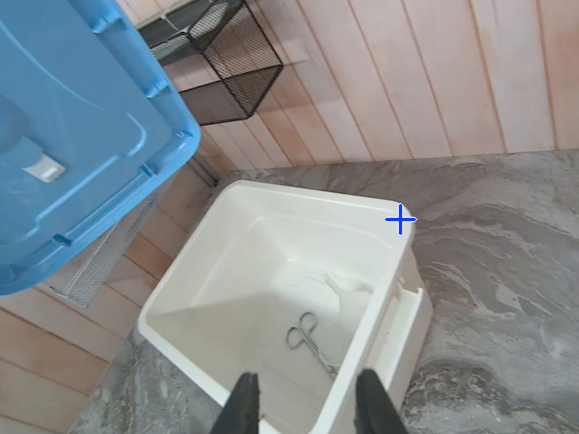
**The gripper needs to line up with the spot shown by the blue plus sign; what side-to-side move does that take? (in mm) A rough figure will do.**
98 mm right

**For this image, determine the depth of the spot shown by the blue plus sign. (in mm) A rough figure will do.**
378 mm

